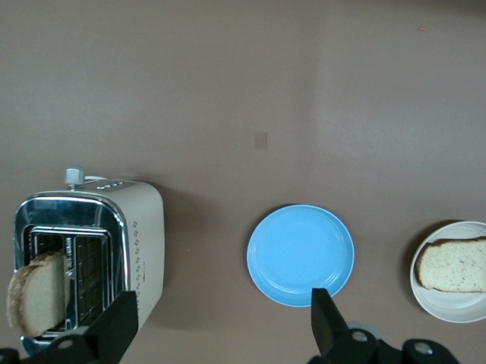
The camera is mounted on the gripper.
Which way should the gripper move sideways to back away from the toaster, left or right, from the camera's view?
Answer:
Right
With sorted(objs, key=lambda o: -o.x), would the toaster appear before or after a detection at the image's centre column?
Answer:
After
